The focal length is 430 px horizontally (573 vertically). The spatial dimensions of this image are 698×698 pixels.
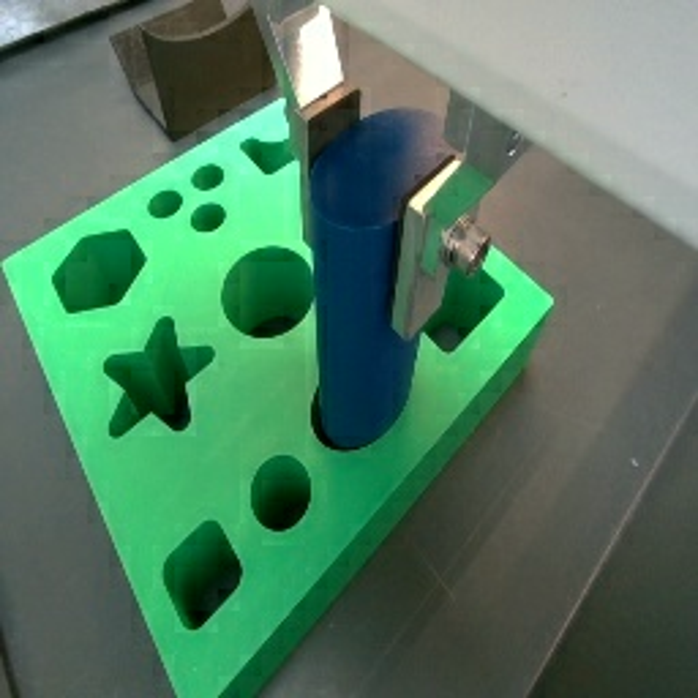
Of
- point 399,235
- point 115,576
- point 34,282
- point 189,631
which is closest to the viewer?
point 399,235

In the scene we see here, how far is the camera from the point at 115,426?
208mm

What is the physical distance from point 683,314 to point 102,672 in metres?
0.391

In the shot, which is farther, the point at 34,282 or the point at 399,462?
the point at 34,282

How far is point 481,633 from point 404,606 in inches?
1.49

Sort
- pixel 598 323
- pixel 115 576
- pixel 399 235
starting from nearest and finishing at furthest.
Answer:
pixel 399 235 → pixel 115 576 → pixel 598 323

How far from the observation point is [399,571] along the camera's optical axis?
0.725 ft

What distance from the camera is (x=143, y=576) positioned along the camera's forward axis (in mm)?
172

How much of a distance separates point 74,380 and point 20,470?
0.241 ft

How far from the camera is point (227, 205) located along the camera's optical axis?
0.274 metres

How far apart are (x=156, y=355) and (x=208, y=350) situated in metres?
0.033

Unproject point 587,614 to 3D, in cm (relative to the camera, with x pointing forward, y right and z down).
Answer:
(20.7, 12.1, 9.7)

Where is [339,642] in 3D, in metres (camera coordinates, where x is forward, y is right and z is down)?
(0.206, -0.001, 0.106)

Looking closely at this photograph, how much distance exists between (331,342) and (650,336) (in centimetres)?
25.5

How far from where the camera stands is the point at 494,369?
0.717 ft

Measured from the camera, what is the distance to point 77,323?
231 millimetres

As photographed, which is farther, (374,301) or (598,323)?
(598,323)

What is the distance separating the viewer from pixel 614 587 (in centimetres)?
20.8

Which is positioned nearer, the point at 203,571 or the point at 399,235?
the point at 399,235

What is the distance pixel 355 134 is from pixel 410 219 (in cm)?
4.0

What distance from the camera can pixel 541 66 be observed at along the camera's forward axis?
0.210 ft

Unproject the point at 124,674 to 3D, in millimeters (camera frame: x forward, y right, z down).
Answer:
(200, -102, 114)

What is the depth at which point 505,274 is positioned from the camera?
248 mm
